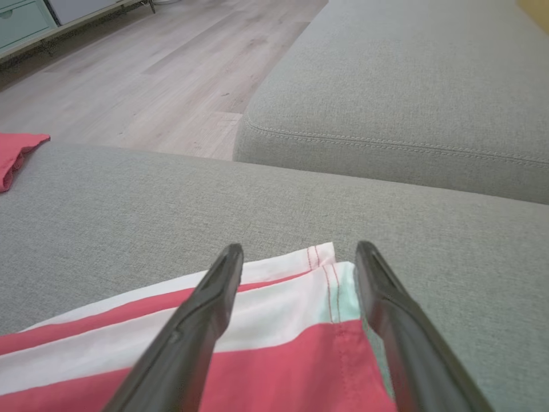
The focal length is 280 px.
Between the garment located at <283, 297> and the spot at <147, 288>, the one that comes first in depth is the garment located at <283, 297>.
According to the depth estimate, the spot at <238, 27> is 1.990 m from the camera.
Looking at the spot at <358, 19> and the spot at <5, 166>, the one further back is the spot at <358, 19>.
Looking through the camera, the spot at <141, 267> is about 0.195 m away.
